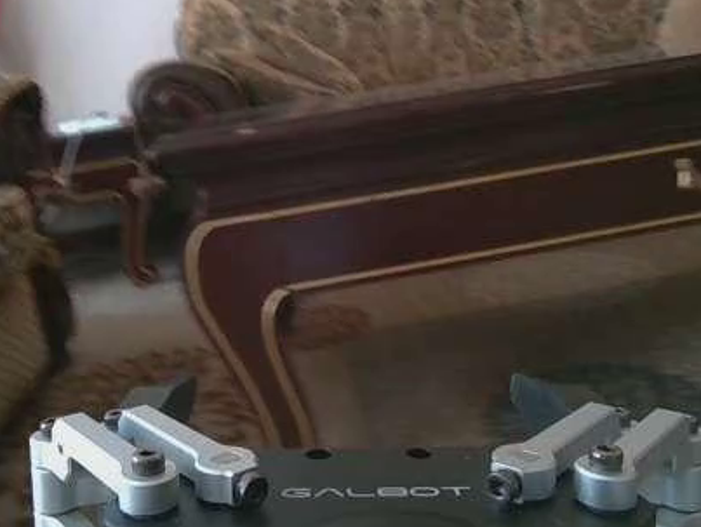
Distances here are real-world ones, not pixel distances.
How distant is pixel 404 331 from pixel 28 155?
888mm

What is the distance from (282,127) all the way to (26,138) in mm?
935

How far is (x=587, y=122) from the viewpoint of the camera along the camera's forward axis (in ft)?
2.638

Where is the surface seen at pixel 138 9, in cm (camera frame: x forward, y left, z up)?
(264.7, 84.6, 101.3)

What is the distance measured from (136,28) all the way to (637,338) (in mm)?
2227

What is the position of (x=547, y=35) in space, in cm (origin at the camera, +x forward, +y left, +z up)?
(254.6, -72.9, 84.9)

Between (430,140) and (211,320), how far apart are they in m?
0.331

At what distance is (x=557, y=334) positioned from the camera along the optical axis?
53.26 inches

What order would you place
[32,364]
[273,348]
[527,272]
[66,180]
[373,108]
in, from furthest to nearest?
[66,180] > [527,272] > [32,364] > [273,348] > [373,108]

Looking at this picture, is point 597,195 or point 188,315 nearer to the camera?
point 597,195

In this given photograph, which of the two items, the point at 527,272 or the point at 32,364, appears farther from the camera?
the point at 527,272

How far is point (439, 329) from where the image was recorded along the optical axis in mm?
1453

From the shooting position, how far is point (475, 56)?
253.0 centimetres

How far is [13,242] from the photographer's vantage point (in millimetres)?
1143

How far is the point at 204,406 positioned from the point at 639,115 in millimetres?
865

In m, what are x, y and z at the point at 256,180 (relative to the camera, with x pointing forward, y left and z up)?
(0.772, 0.107, 0.095)

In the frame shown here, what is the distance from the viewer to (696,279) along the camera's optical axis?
152.8 cm

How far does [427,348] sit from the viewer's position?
137.4 cm

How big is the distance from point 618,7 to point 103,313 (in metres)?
2.106

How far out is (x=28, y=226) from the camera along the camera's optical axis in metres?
1.228

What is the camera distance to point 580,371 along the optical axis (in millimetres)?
1185

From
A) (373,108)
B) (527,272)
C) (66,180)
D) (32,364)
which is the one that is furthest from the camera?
(66,180)

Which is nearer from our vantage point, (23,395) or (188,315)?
(23,395)
